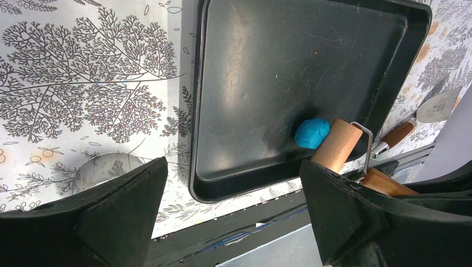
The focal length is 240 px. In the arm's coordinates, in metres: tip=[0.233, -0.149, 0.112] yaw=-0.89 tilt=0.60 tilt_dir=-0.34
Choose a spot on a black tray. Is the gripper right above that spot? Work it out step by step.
Black tray: at (302, 59)
Going straight down, the gripper lands at: (178, 104)
Offset right in the picture ≈ 0.148 m
Offset up in the picture ≈ 0.023 m
Picture right, in the arm's axes = (cos(yaw), sin(yaw)) = (cos(-0.89), sin(-0.89)) = (0.629, -0.777)
Picture up, in the arm's axes = (-sin(yaw), cos(yaw)) = (0.777, 0.629)
Move = offset right * picture right + offset up * picture up = 0.148 * (0.629, -0.777) + 0.023 * (0.777, 0.629) = (0.111, -0.101) m
New position = tip + move = (0.233, -0.149) + (0.111, -0.101) = (0.344, -0.250) m
Distance to move = sqrt(0.111^2 + (-0.101)^2) = 0.150 m
Lined up (within 0.02 m)? 0.150 >= 0.02, so no
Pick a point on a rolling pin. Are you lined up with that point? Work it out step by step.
Rolling pin: at (335, 149)
Going straight down, the gripper lands at: (178, 104)
Offset right in the picture ≈ 0.183 m
Offset up in the picture ≈ -0.086 m
Picture right, in the arm's axes = (cos(yaw), sin(yaw)) = (cos(-0.89), sin(-0.89)) = (0.629, -0.777)
Picture up, in the arm's axes = (-sin(yaw), cos(yaw)) = (0.777, 0.629)
Move = offset right * picture right + offset up * picture up = 0.183 * (0.629, -0.777) + (-0.086) * (0.777, 0.629) = (0.048, -0.196) m
New position = tip + move = (0.233, -0.149) + (0.048, -0.196) = (0.281, -0.345) m
Distance to move = sqrt(0.048^2 + (-0.196)^2) = 0.202 m
Lined up (within 0.02 m)? 0.202 >= 0.02, so no
